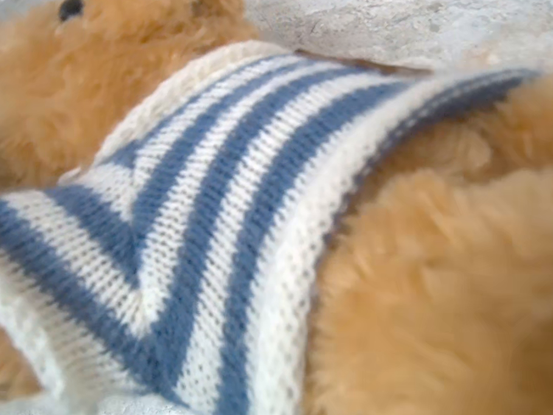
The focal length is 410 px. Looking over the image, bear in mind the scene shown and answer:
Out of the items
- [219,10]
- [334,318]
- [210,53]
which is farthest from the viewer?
[219,10]

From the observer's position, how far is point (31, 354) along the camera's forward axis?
74mm

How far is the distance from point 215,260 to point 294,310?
0.018 meters

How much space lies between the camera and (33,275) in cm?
8.0

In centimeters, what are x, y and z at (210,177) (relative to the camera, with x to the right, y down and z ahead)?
(-1.4, -0.6, 8.4)

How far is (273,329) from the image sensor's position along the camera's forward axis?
0.067m

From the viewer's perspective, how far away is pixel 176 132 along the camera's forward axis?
0.098 metres

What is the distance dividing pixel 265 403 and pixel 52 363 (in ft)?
0.129

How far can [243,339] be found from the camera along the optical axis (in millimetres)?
70

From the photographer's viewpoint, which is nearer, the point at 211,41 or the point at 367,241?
the point at 367,241

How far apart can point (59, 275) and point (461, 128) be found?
0.266 ft

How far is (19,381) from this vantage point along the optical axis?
93 millimetres

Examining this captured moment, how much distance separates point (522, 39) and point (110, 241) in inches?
7.92

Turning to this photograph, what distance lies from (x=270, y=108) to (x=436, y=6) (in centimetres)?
17.3

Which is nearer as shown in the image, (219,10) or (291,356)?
(291,356)

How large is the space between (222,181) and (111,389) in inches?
1.70

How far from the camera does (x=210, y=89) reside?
0.104 meters

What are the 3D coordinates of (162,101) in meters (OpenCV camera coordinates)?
(-0.030, -0.026, 0.107)

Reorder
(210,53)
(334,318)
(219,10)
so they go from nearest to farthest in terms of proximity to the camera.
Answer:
(334,318) < (210,53) < (219,10)

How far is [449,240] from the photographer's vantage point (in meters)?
0.063

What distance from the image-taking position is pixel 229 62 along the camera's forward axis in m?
0.112

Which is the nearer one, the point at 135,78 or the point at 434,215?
the point at 434,215

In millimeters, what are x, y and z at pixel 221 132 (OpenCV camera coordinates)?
(-12, -15, 89)
